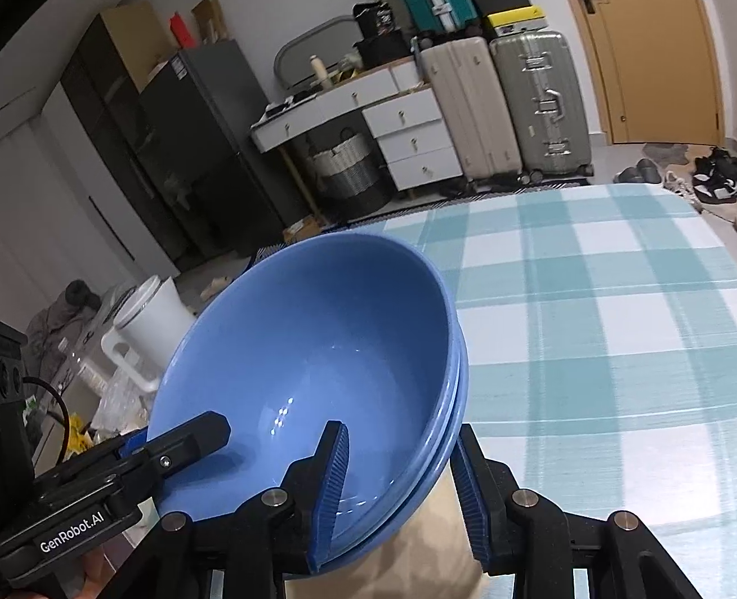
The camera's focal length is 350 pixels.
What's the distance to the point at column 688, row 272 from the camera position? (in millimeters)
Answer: Close to 282 mm.
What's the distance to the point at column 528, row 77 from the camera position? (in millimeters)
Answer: Close to 1310 mm.
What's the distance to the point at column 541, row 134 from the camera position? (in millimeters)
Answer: Close to 1492 mm.
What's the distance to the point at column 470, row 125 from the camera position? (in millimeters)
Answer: Close to 1607 mm.
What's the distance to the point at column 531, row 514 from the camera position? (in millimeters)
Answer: Close to 61 mm.
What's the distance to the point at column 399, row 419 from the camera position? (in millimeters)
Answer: Close to 164 mm.
